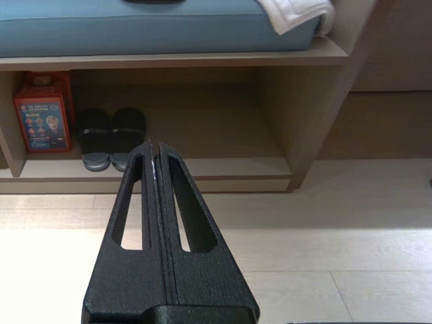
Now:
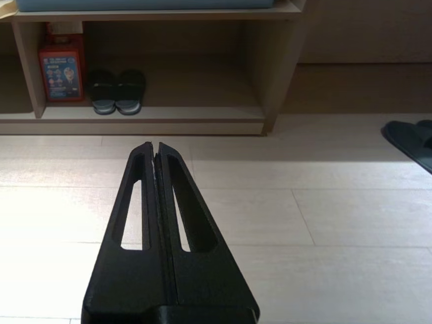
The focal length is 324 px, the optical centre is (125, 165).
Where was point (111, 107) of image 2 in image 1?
[104, 162]
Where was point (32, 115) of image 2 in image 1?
[9, 173]
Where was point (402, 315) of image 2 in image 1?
out of view
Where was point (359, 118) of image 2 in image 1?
[401, 165]
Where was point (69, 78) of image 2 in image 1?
[53, 127]
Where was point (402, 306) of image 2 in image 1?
out of view
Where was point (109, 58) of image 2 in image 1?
[103, 92]
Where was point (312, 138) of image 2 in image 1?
[347, 194]
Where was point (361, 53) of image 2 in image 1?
[393, 81]
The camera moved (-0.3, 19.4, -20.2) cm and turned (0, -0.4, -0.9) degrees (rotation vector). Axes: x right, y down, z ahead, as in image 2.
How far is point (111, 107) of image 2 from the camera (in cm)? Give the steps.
Match in image 1: (104, 162)
Lens distortion: small
Corrected for the turn = (104, 162) rotated by (0, 0.4, 0.9) degrees = (106, 162)
Disparity in y = 162 - 107 = 55 px
Pixels from centre = 162 - 165 = -3 px
Depth = (focal length * move down - pixels from centre * move ahead) / disparity = (324 * 19.4 - (-3) * (-20.2)) / 55 = (6285.6 - 60.6) / 55 = 6225 / 55 = 113.2 cm
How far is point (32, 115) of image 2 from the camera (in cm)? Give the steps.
Match in image 1: (9, 173)
Lens distortion: small
Corrected for the turn = (9, 173) rotated by (0, 0.4, 0.9) degrees = (11, 171)
Disparity in y = 171 - 115 = 56 px
Pixels from centre = 171 - 165 = 6 px
Depth = (focal length * move down - pixels from centre * move ahead) / disparity = (324 * 19.4 - 6 * (-20.2)) / 56 = (6285.6 - (-121.2)) / 56 = 6406.8 / 56 = 114.4 cm
